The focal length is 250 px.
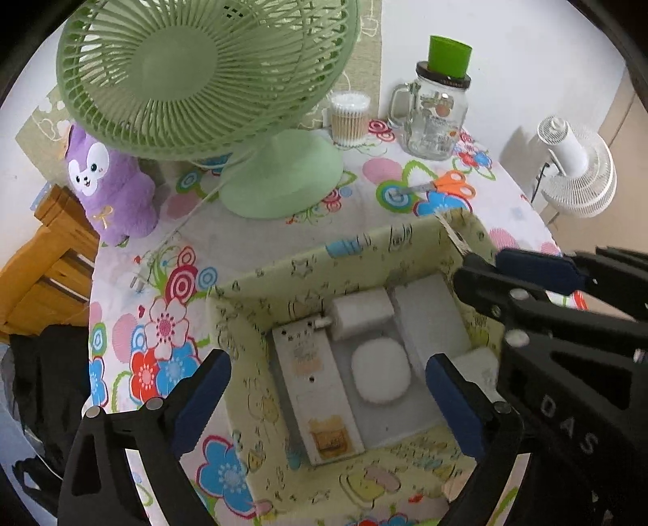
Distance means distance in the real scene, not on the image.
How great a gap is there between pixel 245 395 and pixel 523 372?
142mm

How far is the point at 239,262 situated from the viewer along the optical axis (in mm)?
269

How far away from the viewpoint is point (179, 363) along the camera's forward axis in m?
0.23

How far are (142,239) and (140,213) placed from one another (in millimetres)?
46

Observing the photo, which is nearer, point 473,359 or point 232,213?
point 473,359

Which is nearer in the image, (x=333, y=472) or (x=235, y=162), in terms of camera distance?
(x=333, y=472)

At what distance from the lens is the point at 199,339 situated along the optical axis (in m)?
0.24

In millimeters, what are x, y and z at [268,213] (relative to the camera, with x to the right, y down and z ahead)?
(-70, -84, 288)

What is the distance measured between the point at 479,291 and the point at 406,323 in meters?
0.10

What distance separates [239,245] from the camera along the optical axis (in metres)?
0.28

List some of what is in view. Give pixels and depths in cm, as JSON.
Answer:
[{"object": "small white plug", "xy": [361, 312], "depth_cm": 18.8}, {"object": "long flat white strip", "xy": [312, 389], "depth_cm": 18.5}]

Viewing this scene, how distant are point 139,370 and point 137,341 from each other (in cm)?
3.7

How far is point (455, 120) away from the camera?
0.24m

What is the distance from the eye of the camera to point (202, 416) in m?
0.08

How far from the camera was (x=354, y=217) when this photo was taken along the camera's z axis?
0.28 metres

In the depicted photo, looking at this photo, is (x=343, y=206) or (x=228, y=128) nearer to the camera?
(x=228, y=128)

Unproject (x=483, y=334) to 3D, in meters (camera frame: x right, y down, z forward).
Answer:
(0.127, 0.042, 0.170)

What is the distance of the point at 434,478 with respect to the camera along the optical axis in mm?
95
